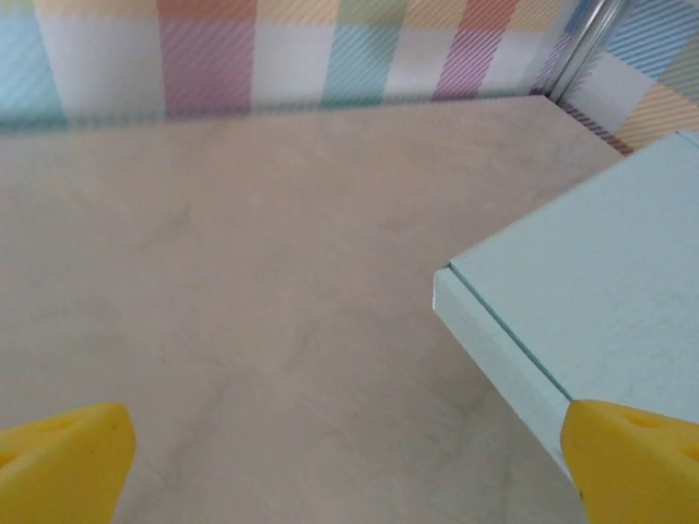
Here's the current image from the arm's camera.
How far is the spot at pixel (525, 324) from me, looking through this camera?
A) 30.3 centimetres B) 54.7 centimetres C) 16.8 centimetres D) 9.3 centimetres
C
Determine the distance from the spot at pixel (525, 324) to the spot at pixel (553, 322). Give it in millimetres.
11 millimetres
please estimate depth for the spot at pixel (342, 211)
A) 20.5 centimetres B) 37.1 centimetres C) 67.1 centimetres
B
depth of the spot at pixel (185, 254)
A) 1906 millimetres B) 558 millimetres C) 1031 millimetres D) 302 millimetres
D
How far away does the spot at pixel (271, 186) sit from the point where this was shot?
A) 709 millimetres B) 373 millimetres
B
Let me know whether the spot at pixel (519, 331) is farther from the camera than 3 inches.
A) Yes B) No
A
